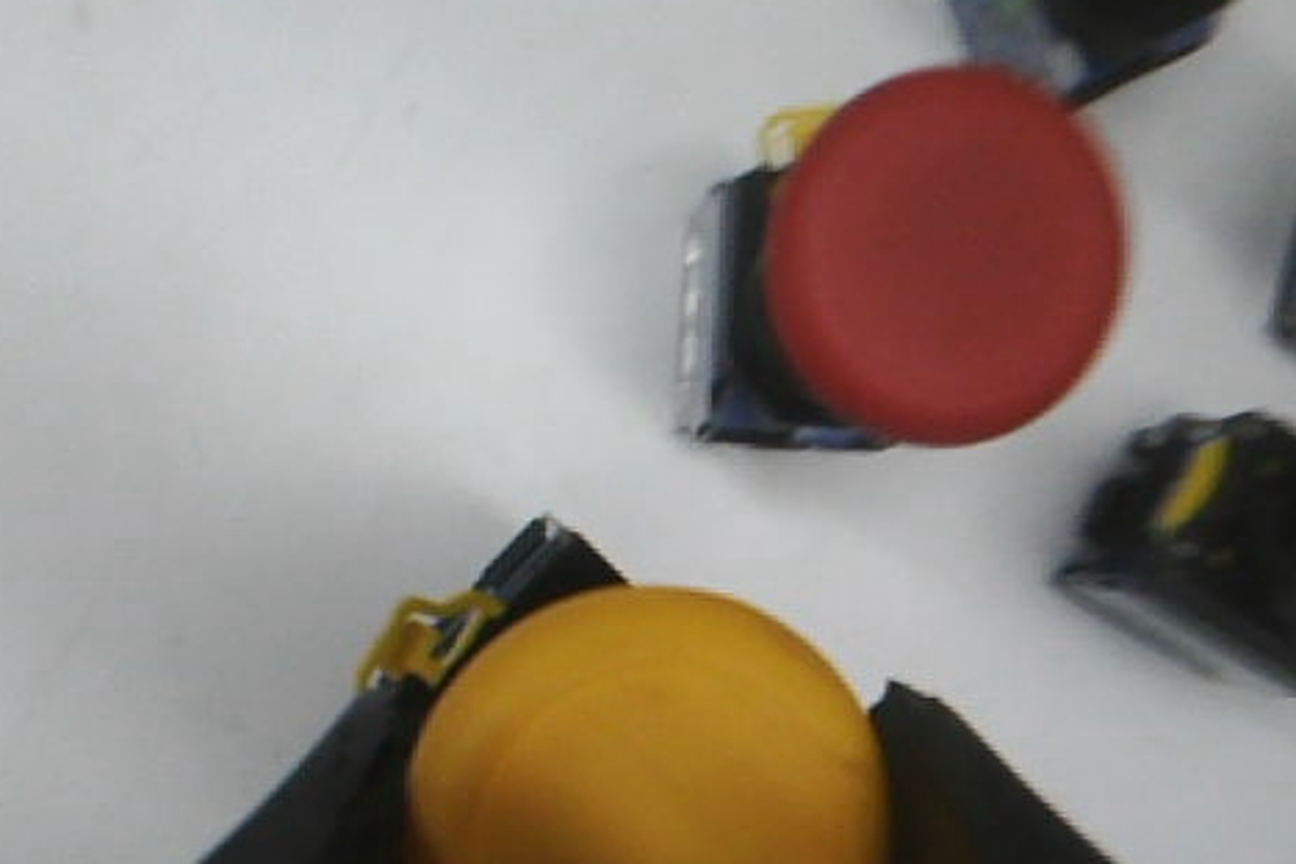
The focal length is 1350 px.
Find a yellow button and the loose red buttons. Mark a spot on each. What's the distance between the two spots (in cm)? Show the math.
Yellow button: at (649, 837), depth ≈ 10.6 cm
Loose red buttons: at (942, 253), depth ≈ 14.0 cm
Offset across the image ≈ 5.9 cm
Depth offset = 14.0 - 10.6 = 3.4 cm
Straight-line distance = sqrt(offset across the image^2 + depth offset^2) = sqrt(5.9^2 + 3.4^2) = 6.8 cm
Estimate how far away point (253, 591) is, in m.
0.202
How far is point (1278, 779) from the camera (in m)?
0.225
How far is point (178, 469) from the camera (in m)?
0.201
